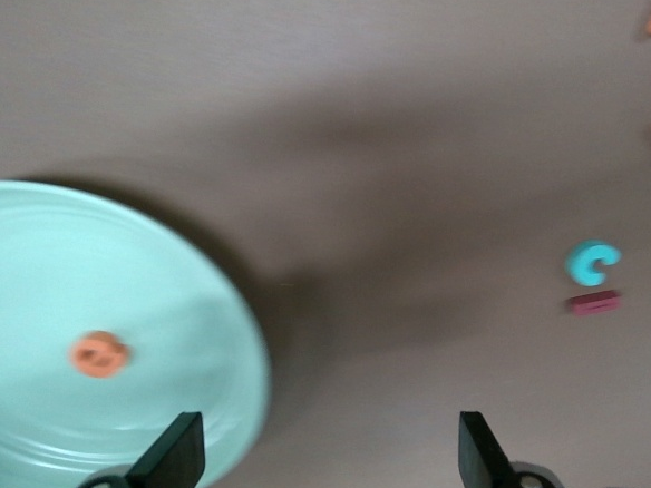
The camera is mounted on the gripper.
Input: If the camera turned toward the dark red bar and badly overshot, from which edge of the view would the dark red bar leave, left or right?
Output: Left
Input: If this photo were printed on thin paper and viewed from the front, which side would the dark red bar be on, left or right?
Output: Right
